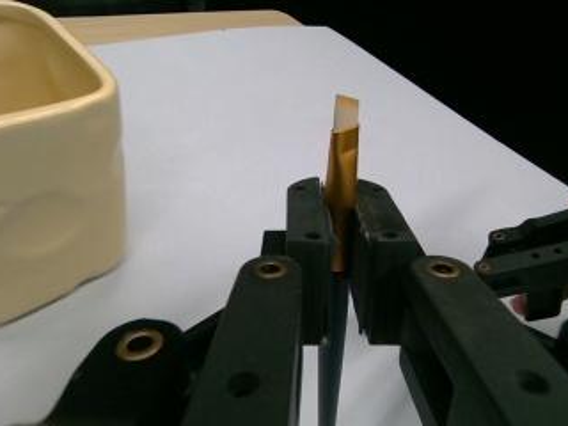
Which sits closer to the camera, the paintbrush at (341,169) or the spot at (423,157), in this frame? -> paintbrush at (341,169)
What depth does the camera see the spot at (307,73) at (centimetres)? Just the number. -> 44.8
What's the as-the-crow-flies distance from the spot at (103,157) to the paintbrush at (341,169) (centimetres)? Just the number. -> 10.7
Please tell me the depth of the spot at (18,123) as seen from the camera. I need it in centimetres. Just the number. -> 12.5
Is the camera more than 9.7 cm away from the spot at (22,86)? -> Yes
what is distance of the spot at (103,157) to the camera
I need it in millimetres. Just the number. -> 158
